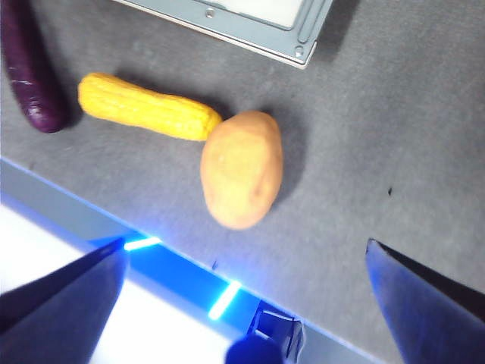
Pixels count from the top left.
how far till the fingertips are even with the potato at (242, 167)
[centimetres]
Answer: roughly 11.2 centimetres
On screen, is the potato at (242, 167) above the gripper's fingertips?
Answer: yes
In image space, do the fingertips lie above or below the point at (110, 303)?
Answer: above
